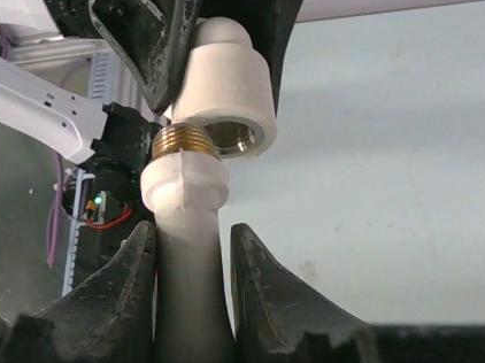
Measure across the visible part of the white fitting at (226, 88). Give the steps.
Physical size ~ 3.1 cm
Opposite edges: (185, 75), (272, 103)
Apparent size = sqrt((272 - 185)**2 + (103 - 75)**2) = 91 px
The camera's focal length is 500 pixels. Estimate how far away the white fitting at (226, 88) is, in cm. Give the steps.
Depth = focal length * physical size / apparent size = 500 * 3.1 / 91 = 17.0 cm
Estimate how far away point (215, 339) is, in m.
0.116
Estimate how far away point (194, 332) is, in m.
0.116
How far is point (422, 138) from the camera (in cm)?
64.4
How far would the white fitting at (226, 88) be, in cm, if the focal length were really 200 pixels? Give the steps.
Depth = focal length * physical size / apparent size = 200 * 3.1 / 91 = 6.8 cm
